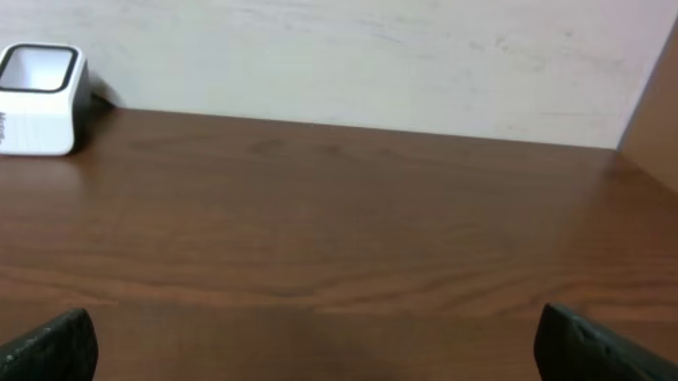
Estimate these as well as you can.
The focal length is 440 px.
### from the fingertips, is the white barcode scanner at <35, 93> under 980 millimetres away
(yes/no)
Yes

